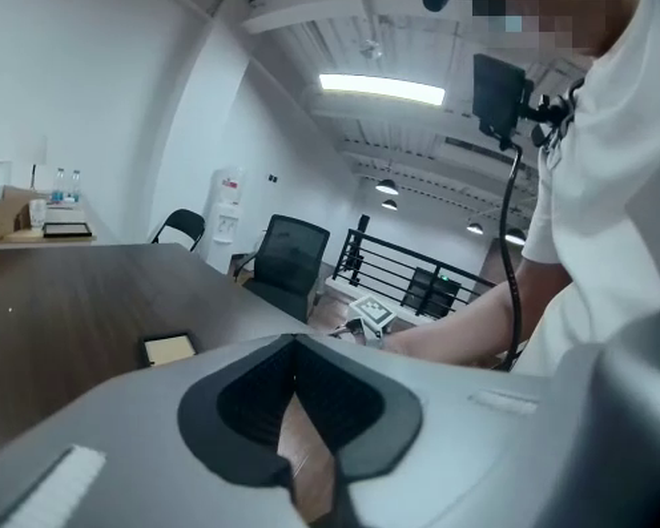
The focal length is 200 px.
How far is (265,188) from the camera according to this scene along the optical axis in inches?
96.23

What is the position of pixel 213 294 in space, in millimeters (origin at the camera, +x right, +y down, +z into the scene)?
(-316, 91, 497)

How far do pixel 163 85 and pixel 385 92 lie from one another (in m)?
1.776

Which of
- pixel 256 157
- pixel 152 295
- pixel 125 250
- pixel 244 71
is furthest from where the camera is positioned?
pixel 256 157

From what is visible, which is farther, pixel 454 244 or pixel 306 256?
pixel 454 244

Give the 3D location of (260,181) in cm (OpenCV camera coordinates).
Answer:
(-87.6, -104.7, 231.1)

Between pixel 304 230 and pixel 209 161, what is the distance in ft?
3.476

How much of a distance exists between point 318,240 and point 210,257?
115.5cm

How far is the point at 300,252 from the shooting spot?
50.38 inches

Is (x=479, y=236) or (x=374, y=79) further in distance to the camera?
(x=479, y=236)

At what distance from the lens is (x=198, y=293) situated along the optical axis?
474mm

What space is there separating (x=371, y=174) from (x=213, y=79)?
414.8 centimetres

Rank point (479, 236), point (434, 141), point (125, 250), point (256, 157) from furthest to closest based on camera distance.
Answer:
point (479, 236) > point (434, 141) > point (256, 157) > point (125, 250)

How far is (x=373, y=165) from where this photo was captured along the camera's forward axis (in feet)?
14.645

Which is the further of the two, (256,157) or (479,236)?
(479,236)

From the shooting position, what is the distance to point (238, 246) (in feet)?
8.052

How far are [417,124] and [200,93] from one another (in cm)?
234.9

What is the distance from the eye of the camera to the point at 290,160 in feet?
8.816

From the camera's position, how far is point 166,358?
25.7 cm

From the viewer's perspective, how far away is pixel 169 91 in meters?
0.892

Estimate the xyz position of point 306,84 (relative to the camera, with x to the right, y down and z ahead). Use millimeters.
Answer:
(-244, -2406, 2077)

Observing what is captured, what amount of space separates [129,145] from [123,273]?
4.222 ft

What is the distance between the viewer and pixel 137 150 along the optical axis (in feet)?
3.022
